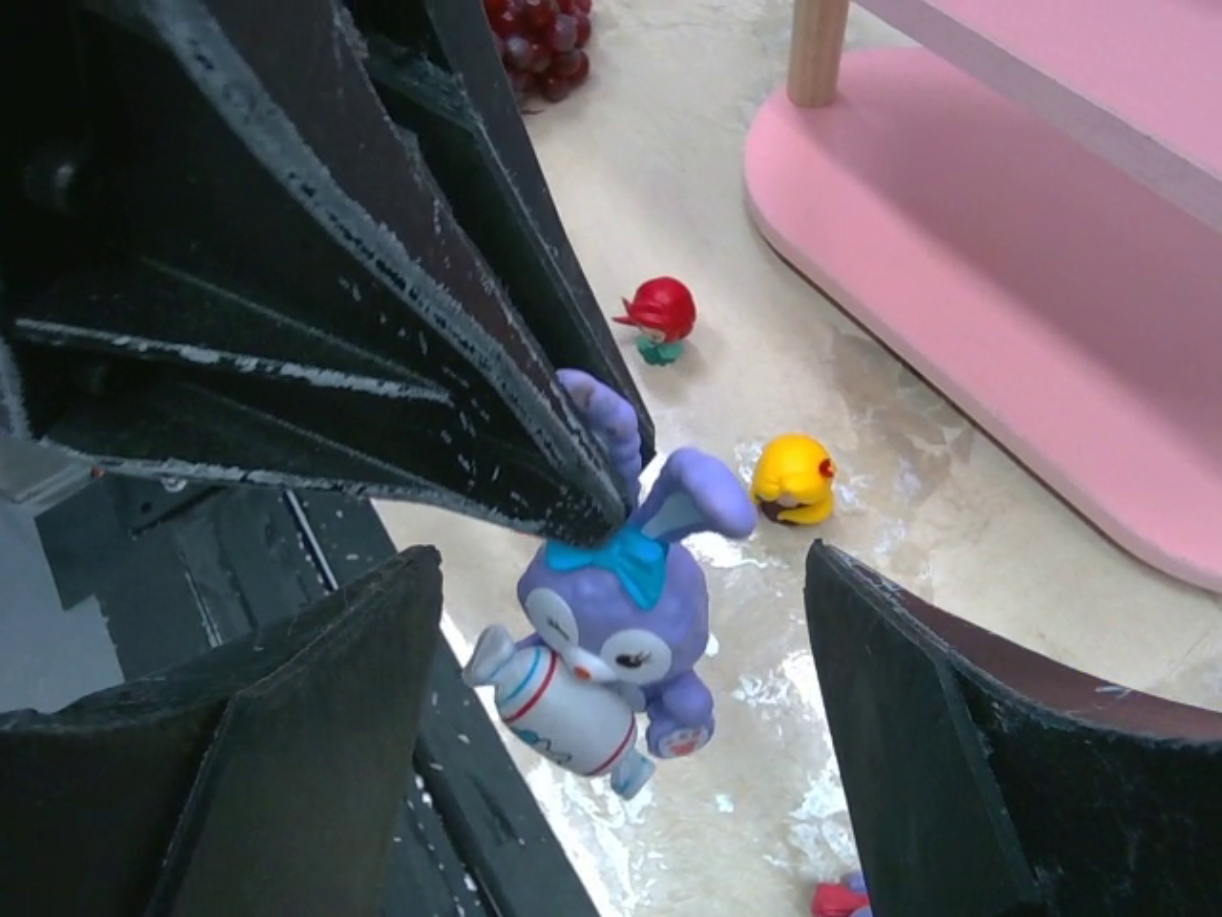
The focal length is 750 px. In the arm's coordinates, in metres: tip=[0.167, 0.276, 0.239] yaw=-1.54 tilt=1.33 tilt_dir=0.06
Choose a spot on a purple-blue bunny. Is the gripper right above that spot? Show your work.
Purple-blue bunny: pixel (621, 606)
Going straight down, the gripper lands at: (619, 560)
Offset right in the image ≈ 0.004 m
Offset up in the image ≈ -0.015 m
Image right, in the arm's axes = (cos(yaw), sin(yaw)) = (cos(-1.54), sin(-1.54)) = (0.031, -1.000)
Image up, in the arm's axes = (-sin(yaw), cos(yaw)) = (1.000, 0.031)
Move = offset right · image right + offset up · image up = 0.004 · (0.031, -1.000) + (-0.015) · (1.000, 0.031) = (-0.015, -0.004) m
New position = tip + move = (0.167, 0.276) + (-0.015, -0.004) = (0.152, 0.272) m
Length of the move = √((-0.015)² + (-0.004)²) = 0.016 m
Lined up (within 0.02 m)? 0.016 < 0.02, so yes
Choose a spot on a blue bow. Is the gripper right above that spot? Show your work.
Blue bow: pixel (631, 554)
Going straight down, the gripper lands at: (619, 560)
Offset right in the image ≈ 0.006 m
Offset up in the image ≈ -0.008 m
Image right, in the arm's axes = (cos(yaw), sin(yaw)) = (cos(-1.54), sin(-1.54)) = (0.031, -1.000)
Image up, in the arm's axes = (-sin(yaw), cos(yaw)) = (1.000, 0.031)
Move = offset right · image right + offset up · image up = 0.006 · (0.031, -1.000) + (-0.008) · (1.000, 0.031) = (-0.008, -0.006) m
New position = tip + move = (0.167, 0.276) + (-0.008, -0.006) = (0.159, 0.270) m
Length of the move = √((-0.008)² + (-0.006)²) = 0.010 m
Lined up (within 0.02 m)? 0.010 < 0.02, so yes
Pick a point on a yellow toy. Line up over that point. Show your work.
Yellow toy: pixel (795, 469)
Going straight down, the gripper lands at: (619, 560)
Offset right in the image ≈ 0.057 m
Offset up in the image ≈ 0.098 m
Image right, in the arm's axes = (cos(yaw), sin(yaw)) = (cos(-1.54), sin(-1.54)) = (0.031, -1.000)
Image up, in the arm's axes = (-sin(yaw), cos(yaw)) = (1.000, 0.031)
Move = offset right · image right + offset up · image up = 0.057 · (0.031, -1.000) + 0.098 · (1.000, 0.031) = (0.100, -0.054) m
New position = tip + move = (0.167, 0.276) + (0.100, -0.054) = (0.267, 0.222) m
Length of the move = √(0.100² + (-0.054)²) = 0.114 m
Lined up before moving (within 0.02 m)? 0.114 ≥ 0.02, so no
